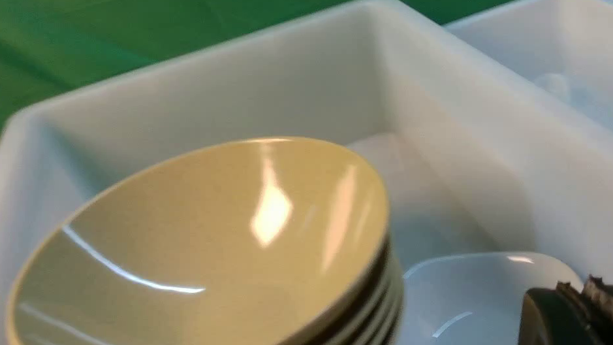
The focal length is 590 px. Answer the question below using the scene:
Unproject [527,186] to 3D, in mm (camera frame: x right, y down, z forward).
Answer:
(158, 10, 413)

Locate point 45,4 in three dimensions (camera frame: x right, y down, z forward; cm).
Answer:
(-24.7, -15.9, 58.6)

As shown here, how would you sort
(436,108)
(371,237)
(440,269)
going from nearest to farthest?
(371,237), (440,269), (436,108)

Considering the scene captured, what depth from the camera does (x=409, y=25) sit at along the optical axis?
0.553 m

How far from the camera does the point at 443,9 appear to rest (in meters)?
0.673

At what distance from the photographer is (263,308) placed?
404 millimetres

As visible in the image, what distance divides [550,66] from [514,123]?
13.27 inches

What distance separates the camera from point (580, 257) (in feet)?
1.220

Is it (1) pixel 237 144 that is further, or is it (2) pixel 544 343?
(1) pixel 237 144

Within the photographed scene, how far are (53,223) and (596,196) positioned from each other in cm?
40.9

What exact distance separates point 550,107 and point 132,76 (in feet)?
1.317

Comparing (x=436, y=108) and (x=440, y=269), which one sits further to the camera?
(x=436, y=108)

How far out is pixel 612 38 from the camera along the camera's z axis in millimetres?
607

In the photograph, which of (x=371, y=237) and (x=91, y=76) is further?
(x=91, y=76)

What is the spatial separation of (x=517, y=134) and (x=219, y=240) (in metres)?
0.228

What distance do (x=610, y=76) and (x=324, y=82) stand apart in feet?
1.015

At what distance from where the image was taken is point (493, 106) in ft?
1.419

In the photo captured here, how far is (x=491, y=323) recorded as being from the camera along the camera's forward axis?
14.88 inches

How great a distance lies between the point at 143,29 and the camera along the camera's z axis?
0.616m

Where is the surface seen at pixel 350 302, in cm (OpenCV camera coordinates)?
(2.2, 6.6, 29.7)

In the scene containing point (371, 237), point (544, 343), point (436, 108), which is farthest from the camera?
point (436, 108)

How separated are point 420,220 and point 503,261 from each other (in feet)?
0.476

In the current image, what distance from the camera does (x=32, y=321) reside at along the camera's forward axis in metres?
0.340
